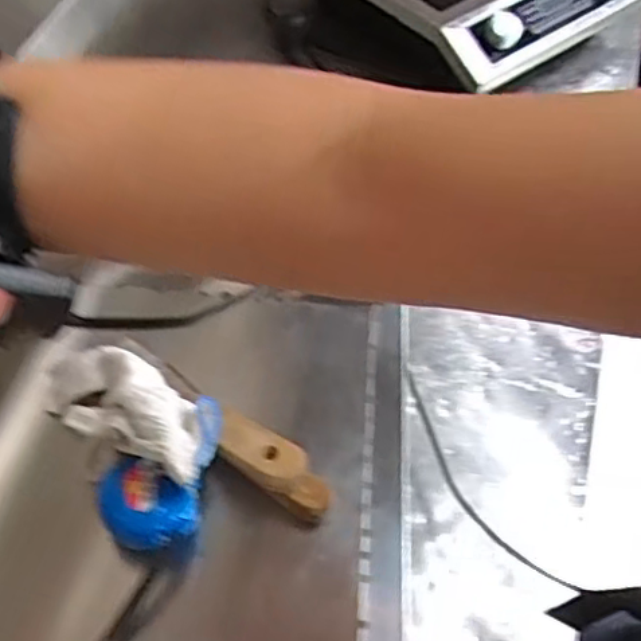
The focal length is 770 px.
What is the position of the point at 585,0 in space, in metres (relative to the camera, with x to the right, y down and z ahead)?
(0.333, -0.401, 0.997)

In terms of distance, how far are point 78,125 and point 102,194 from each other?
2.3 cm

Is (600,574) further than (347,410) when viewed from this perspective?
Yes

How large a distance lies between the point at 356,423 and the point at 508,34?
583 millimetres

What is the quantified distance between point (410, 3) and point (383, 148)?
0.750m

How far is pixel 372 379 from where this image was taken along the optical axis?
1.846ft

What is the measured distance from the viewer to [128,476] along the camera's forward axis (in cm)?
46.8

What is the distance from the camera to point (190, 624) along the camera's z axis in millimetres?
450

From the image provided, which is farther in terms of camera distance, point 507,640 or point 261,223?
point 507,640

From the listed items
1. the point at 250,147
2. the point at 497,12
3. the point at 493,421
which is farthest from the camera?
the point at 497,12

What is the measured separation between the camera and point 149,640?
443 mm

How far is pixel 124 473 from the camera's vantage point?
0.469 m

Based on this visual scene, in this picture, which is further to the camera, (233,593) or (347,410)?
(347,410)

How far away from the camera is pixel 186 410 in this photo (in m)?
0.486

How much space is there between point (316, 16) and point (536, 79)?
11.38 inches

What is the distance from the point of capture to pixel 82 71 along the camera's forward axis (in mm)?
259

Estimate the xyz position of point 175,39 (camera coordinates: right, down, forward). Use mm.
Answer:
(-232, -444, 1238)

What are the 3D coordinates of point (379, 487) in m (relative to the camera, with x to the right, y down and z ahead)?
(0.039, 0.112, 0.508)

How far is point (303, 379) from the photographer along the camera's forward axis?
555 mm

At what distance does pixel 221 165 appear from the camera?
0.867 ft

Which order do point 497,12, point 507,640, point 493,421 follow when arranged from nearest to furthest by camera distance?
point 507,640 < point 493,421 < point 497,12

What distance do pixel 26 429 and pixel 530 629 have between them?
1.355ft

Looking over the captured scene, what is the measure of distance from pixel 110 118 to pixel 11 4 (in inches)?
54.77
